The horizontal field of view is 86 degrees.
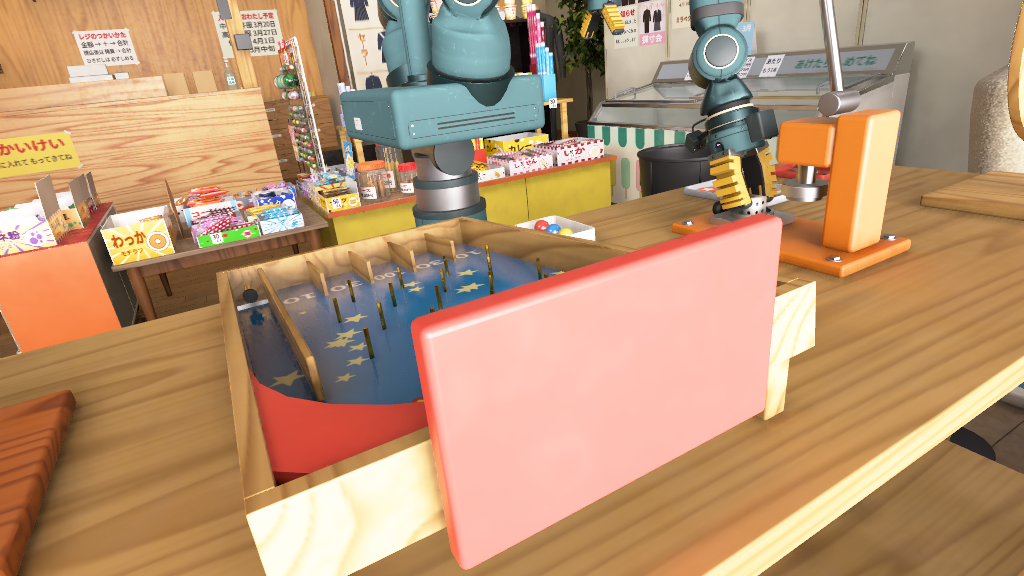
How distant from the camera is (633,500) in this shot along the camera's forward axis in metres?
0.337

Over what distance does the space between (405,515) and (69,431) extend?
0.405m

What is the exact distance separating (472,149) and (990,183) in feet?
2.879

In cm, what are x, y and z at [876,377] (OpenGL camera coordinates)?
(28.8, -7.1, -43.2)

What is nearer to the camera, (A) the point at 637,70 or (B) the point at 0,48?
(A) the point at 637,70

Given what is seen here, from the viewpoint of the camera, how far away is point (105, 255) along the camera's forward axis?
213.5cm

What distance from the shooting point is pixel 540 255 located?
63.4cm

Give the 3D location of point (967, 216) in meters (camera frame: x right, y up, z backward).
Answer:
(0.637, 0.100, -0.765)

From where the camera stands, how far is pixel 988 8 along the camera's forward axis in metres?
2.255

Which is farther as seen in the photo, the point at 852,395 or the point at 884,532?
the point at 884,532

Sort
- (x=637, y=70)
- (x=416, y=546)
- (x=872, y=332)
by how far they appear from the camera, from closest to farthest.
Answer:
(x=416, y=546) → (x=872, y=332) → (x=637, y=70)

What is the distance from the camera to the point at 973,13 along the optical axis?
2301 millimetres

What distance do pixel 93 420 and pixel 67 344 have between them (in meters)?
0.229

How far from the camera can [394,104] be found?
914mm

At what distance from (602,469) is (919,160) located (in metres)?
3.108

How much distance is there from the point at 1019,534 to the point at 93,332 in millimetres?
2594

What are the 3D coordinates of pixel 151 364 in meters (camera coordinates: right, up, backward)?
(-0.378, -0.080, -0.573)

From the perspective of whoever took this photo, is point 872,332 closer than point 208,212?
Yes

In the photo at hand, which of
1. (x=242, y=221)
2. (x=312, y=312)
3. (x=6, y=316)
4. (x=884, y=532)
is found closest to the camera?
(x=312, y=312)

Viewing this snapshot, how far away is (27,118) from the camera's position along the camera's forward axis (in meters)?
3.353

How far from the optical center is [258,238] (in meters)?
2.223

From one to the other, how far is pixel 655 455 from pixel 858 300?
0.399 meters

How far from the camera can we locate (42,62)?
4851 millimetres
